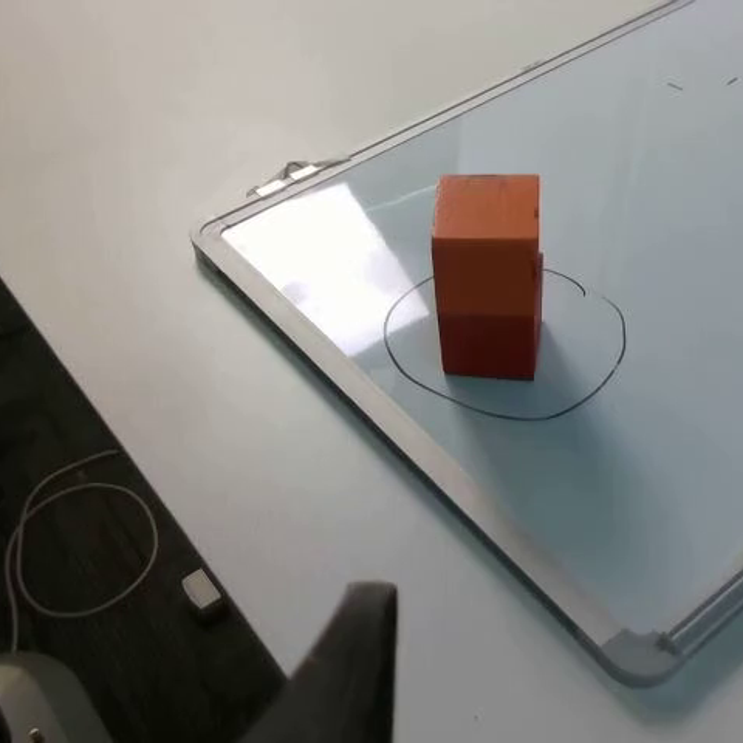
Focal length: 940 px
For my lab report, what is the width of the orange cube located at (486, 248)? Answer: 5.1 centimeters
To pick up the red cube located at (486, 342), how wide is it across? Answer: 5.1 centimeters
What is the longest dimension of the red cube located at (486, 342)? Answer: 10.8 centimeters
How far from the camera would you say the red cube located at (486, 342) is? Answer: 48.7 centimeters
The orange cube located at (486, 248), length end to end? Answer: 10.7 centimeters
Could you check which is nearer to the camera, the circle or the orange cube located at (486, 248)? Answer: the orange cube
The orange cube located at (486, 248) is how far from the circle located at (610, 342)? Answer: 12.2 centimeters
